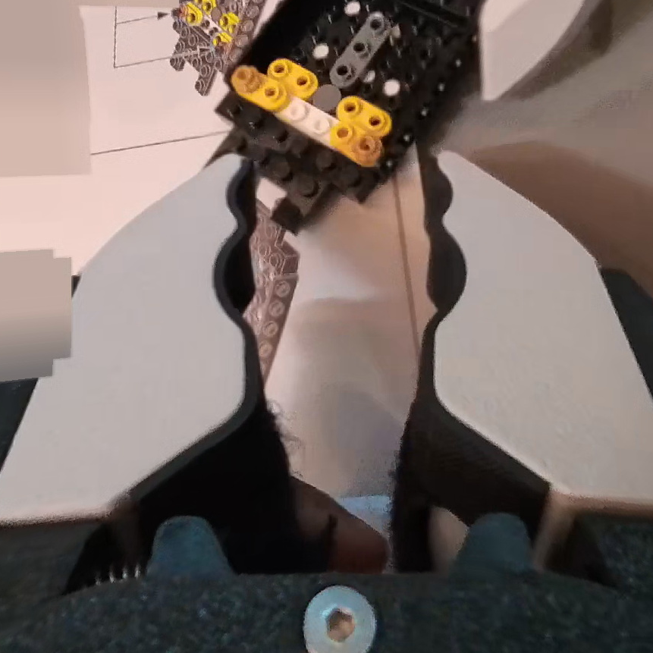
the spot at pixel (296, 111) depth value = 0.16 m
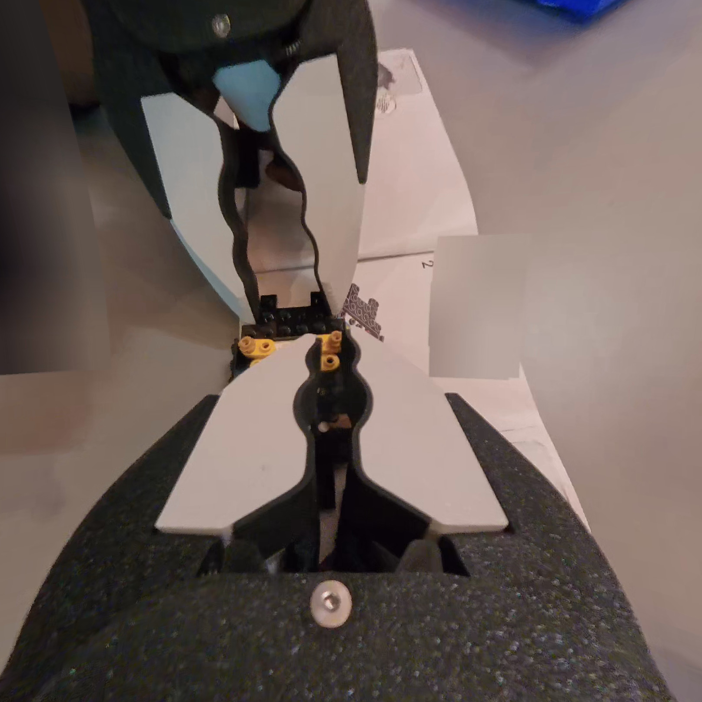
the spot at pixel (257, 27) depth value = 0.12 m
